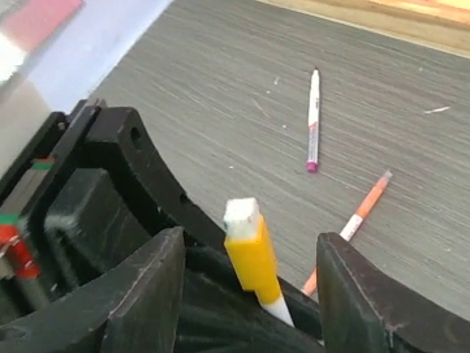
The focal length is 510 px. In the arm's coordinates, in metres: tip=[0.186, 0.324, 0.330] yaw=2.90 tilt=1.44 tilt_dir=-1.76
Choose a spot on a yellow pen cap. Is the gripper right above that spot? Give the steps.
Yellow pen cap: at (250, 249)
Spot straight below the gripper: (270, 266)
Gap right in the image ~ -0.004 m
Gap up in the image ~ 0.003 m
Image right, in the arm's axes = (cos(yaw), sin(yaw)) = (cos(2.90), sin(2.90)) = (-0.971, 0.239)
Image up, in the arm's axes = (-sin(yaw), cos(yaw)) = (-0.239, -0.971)
Move = gap right * image right + gap up * image up = -0.004 * (-0.971, 0.239) + 0.003 * (-0.239, -0.971) = (0.003, -0.004) m
Goal = tip + move = (0.186, 0.324) + (0.003, -0.004) = (0.189, 0.320) m
Length of the move = sqrt(0.003**2 + (-0.004)**2) = 0.005 m
Lined up (within 0.02 m)? 0.005 < 0.02, so yes
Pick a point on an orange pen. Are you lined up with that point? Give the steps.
Orange pen: at (371, 199)
Spot straight below the gripper: (270, 266)
Gap right in the image ~ 0.005 m
Gap up in the image ~ 0.176 m
Image right, in the arm's axes = (cos(yaw), sin(yaw)) = (cos(2.90), sin(2.90)) = (-0.971, 0.239)
Image up, in the arm's axes = (-sin(yaw), cos(yaw)) = (-0.239, -0.971)
Move = gap right * image right + gap up * image up = 0.005 * (-0.971, 0.239) + 0.176 * (-0.239, -0.971) = (-0.047, -0.170) m
Goal = tip + move = (0.186, 0.324) + (-0.047, -0.170) = (0.139, 0.154) m
Length of the move = sqrt((-0.047)**2 + (-0.170)**2) = 0.176 m
Lined up (within 0.02 m)? 0.176 >= 0.02, so no
